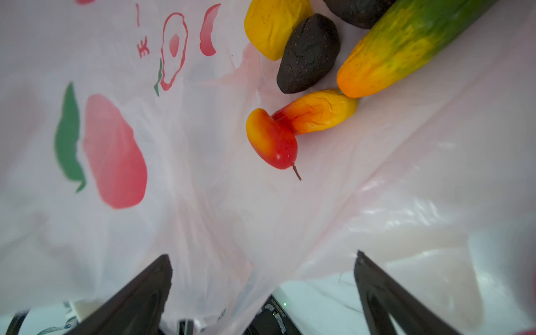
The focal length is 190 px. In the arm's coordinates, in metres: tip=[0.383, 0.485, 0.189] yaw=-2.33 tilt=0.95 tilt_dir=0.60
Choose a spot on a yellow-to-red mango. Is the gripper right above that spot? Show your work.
Yellow-to-red mango: pixel (322, 108)
Going straight down, the gripper lands at: (392, 180)
Offset right in the picture: about -0.058 m
Offset up in the picture: about 0.066 m
Picture right, in the arm's axes = (cos(yaw), sin(yaw)) = (cos(-2.33), sin(-2.33)) = (-0.688, -0.725)
Picture up, in the arm's axes = (-sin(yaw), cos(yaw)) = (0.725, -0.688)
Move = offset right * picture right + offset up * picture up = -0.058 * (-0.688, -0.725) + 0.066 * (0.725, -0.688) = (0.088, -0.003) m
New position = tip + move = (0.383, 0.485) + (0.088, -0.003) = (0.471, 0.482) m
Distance to move = sqrt(0.088^2 + (-0.003)^2) = 0.088 m
Lined up (within 0.02 m)? 0.088 >= 0.02, so no
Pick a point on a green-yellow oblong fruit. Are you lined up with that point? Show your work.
Green-yellow oblong fruit: pixel (419, 26)
Going straight down, the gripper lands at: (392, 180)
Offset right in the picture: about 0.012 m
Offset up in the picture: about 0.118 m
Picture right, in the arm's axes = (cos(yaw), sin(yaw)) = (cos(-2.33), sin(-2.33)) = (-0.688, -0.725)
Picture up, in the arm's axes = (-sin(yaw), cos(yaw)) = (0.725, -0.688)
Move = offset right * picture right + offset up * picture up = 0.012 * (-0.688, -0.725) + 0.118 * (0.725, -0.688) = (0.077, -0.090) m
New position = tip + move = (0.383, 0.485) + (0.077, -0.090) = (0.460, 0.395) m
Distance to move = sqrt(0.077^2 + (-0.090)^2) = 0.118 m
Lined up (within 0.02 m)? 0.118 >= 0.02, so no
